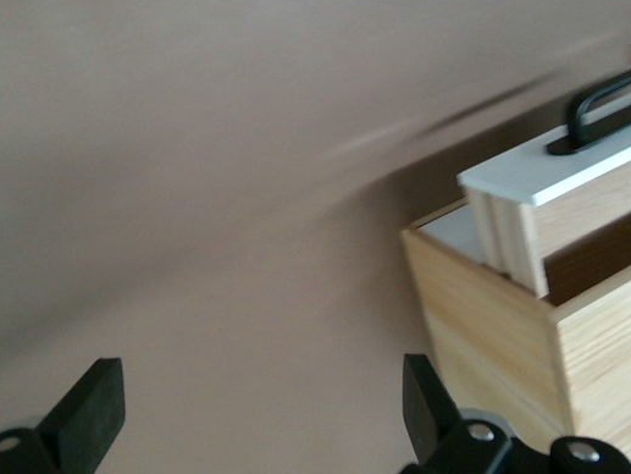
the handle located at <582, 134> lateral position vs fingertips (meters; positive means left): -0.220
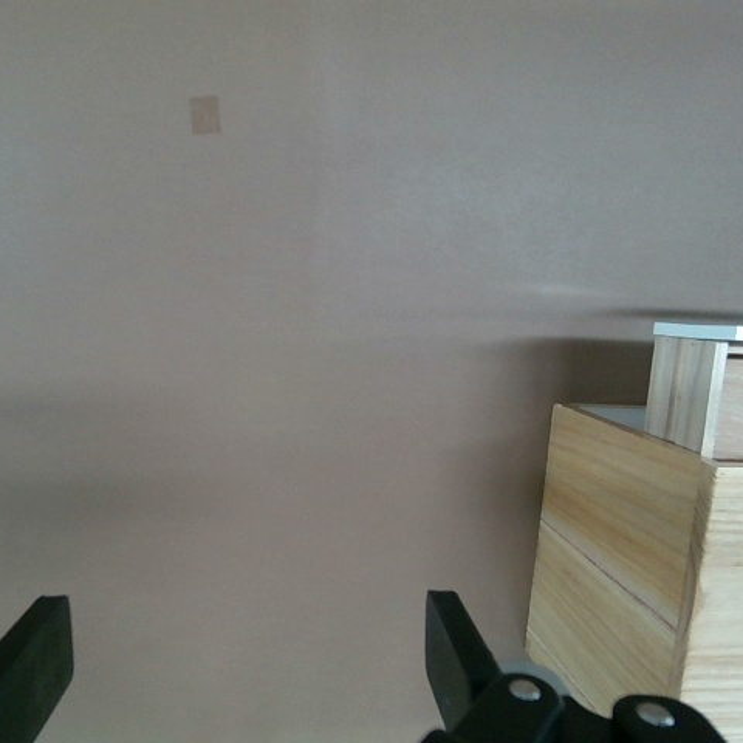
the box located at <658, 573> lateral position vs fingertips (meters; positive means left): -0.264
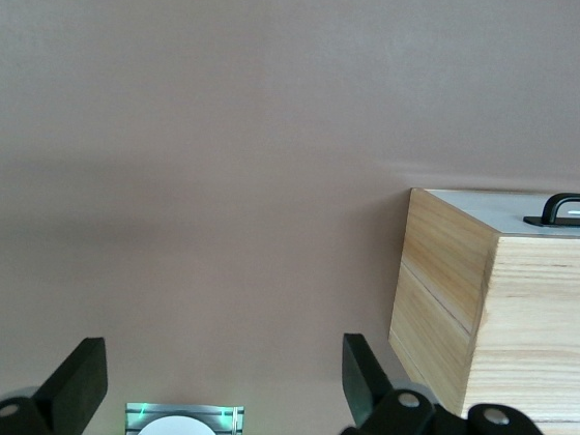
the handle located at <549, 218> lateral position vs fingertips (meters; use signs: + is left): -0.325
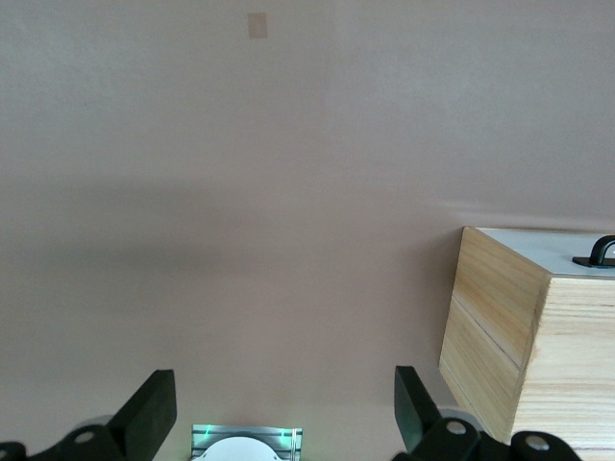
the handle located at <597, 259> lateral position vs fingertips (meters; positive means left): -0.328
